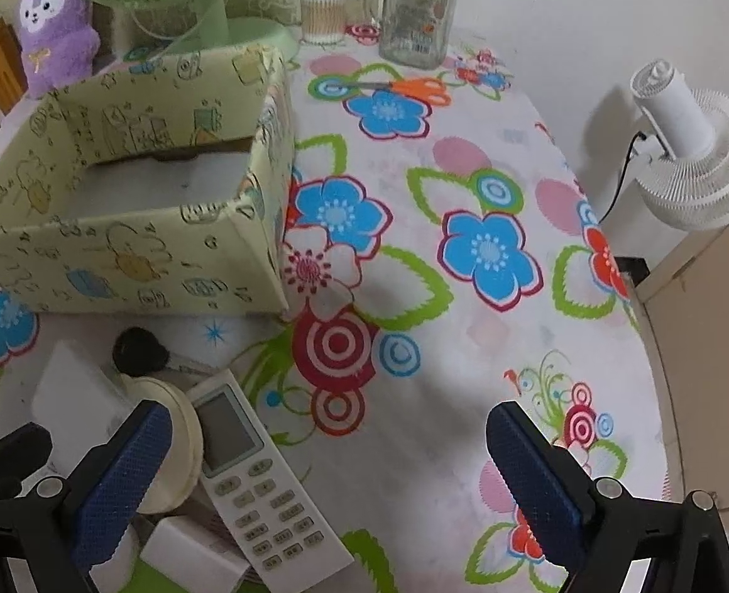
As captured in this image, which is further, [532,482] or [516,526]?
[516,526]

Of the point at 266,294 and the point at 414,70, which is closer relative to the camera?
the point at 266,294

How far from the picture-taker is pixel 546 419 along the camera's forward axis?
8.33 inches

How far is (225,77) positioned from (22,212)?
0.564ft

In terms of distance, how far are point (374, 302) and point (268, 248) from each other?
8.5 cm

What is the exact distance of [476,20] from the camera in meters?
0.453

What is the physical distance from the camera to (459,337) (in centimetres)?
23.3

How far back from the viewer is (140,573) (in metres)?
0.140

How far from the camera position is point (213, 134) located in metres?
0.261

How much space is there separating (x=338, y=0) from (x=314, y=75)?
0.114 m

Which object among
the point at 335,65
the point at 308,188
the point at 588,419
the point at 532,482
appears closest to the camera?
the point at 532,482

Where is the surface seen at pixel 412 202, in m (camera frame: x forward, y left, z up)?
(0.282, -0.037, 0.070)

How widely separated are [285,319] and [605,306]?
0.234 m

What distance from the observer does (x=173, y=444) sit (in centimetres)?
16.1

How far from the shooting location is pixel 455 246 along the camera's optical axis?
0.872ft

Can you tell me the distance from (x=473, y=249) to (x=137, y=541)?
280 mm

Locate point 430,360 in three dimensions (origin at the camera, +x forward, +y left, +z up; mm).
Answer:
(224, -39, -38)

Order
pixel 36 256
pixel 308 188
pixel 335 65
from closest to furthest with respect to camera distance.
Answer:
pixel 36 256 → pixel 308 188 → pixel 335 65

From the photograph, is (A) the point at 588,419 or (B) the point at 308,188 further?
(B) the point at 308,188

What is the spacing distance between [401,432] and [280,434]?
6.6cm

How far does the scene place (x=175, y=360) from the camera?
8.25 inches

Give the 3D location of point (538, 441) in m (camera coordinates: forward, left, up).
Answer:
(0.090, -0.046, -0.037)

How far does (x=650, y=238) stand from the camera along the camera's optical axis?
101.4cm
